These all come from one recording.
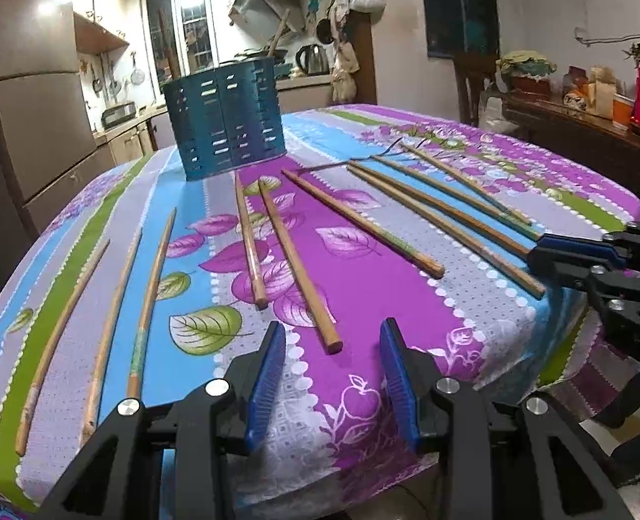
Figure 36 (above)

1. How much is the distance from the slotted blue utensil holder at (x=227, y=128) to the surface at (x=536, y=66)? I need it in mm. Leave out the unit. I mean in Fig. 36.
2045
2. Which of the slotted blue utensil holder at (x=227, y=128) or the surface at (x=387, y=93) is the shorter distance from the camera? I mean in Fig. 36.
slotted blue utensil holder at (x=227, y=128)
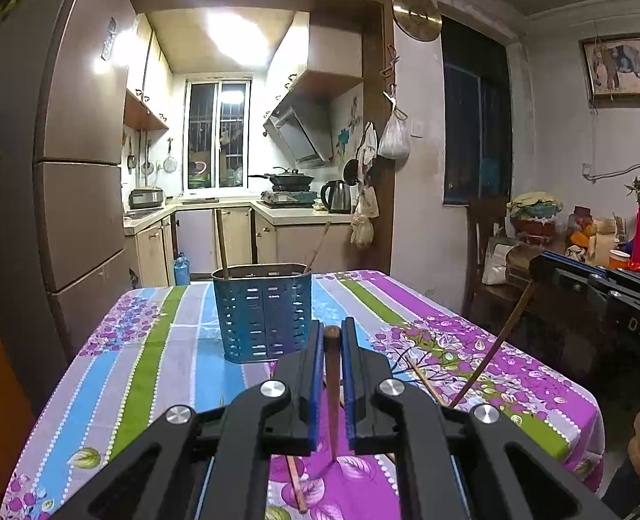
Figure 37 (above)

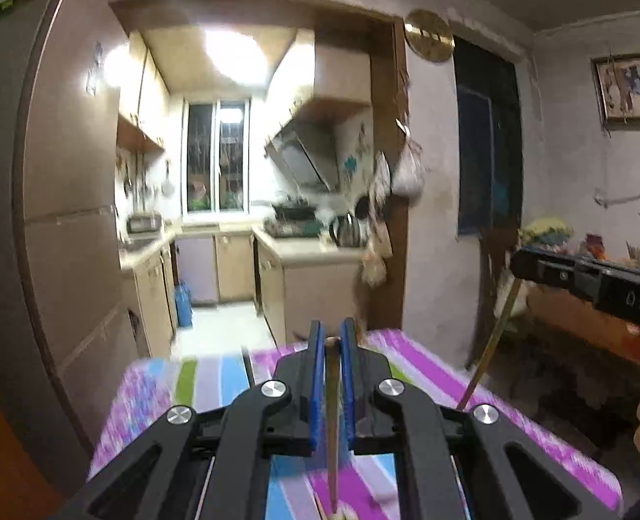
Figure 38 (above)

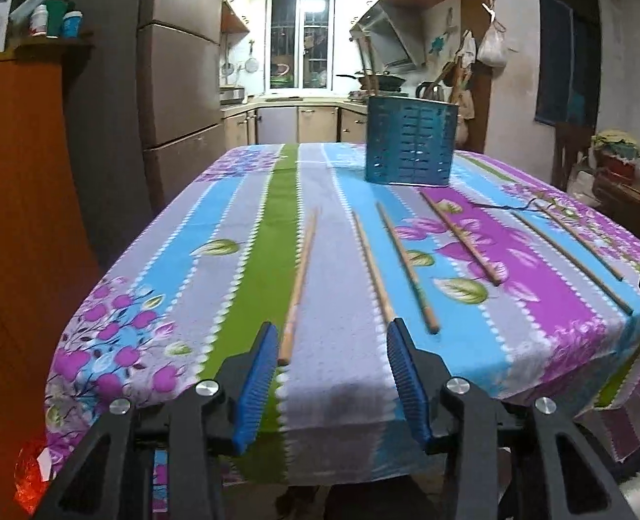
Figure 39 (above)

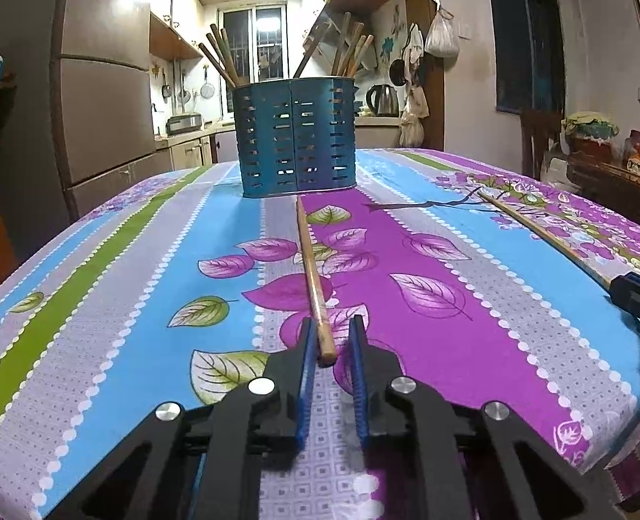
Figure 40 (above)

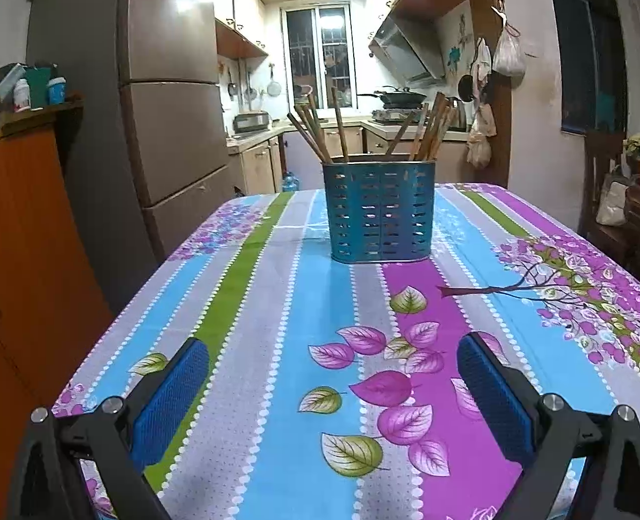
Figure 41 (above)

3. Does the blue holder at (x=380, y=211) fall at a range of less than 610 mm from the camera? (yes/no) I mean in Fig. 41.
Yes
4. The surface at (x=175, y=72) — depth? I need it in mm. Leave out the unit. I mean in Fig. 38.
2208
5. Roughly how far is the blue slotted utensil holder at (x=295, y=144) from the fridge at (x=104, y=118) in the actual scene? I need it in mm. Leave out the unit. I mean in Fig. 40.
742
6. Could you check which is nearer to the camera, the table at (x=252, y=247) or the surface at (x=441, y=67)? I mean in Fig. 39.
table at (x=252, y=247)
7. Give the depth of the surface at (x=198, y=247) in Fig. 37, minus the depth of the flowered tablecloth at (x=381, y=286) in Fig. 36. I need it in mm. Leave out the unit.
2737
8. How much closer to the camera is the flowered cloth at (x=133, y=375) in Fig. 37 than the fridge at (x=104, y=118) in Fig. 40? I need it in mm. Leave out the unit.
268
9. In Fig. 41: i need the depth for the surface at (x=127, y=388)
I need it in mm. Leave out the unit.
241
